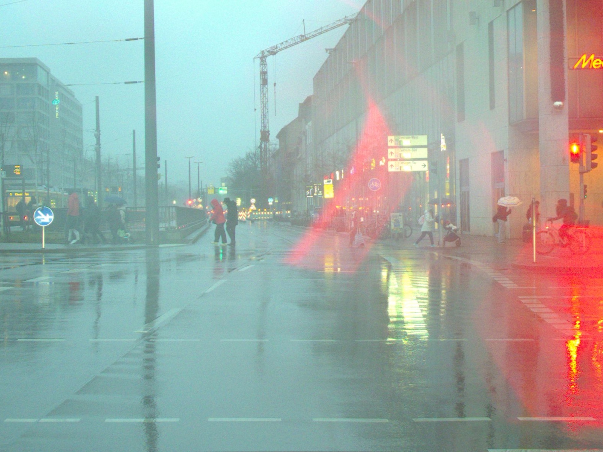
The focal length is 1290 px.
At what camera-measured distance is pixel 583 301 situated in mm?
45597

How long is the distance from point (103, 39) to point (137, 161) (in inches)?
153

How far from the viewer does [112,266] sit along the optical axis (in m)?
40.3

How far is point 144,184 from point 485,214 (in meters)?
22.6

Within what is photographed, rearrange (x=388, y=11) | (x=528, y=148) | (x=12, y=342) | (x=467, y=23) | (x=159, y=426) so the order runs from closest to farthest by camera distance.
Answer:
(x=159, y=426), (x=12, y=342), (x=528, y=148), (x=388, y=11), (x=467, y=23)

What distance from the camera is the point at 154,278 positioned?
4042cm

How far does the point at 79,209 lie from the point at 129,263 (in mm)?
6337

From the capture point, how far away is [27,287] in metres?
39.9

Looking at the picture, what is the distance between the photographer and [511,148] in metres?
53.1

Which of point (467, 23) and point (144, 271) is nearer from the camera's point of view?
point (144, 271)

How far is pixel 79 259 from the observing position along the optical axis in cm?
4018

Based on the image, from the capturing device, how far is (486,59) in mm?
57815

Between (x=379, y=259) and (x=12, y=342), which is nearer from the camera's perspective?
(x=12, y=342)

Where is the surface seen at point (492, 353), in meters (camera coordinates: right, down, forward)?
(8.38, 5.55, 56.60)

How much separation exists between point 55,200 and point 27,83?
3665 millimetres

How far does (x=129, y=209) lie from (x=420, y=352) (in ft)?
68.5

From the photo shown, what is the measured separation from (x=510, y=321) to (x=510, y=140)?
27.5ft

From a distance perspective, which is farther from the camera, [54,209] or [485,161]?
[485,161]

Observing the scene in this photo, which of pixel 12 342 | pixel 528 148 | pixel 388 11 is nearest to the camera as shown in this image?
pixel 12 342

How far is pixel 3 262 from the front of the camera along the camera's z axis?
130 feet

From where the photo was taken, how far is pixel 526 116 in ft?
186

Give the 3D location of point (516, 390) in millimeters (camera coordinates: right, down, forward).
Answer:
(9388, 7160, 56567)

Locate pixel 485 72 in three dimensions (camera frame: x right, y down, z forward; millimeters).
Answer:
(8300, -6918, 58392)
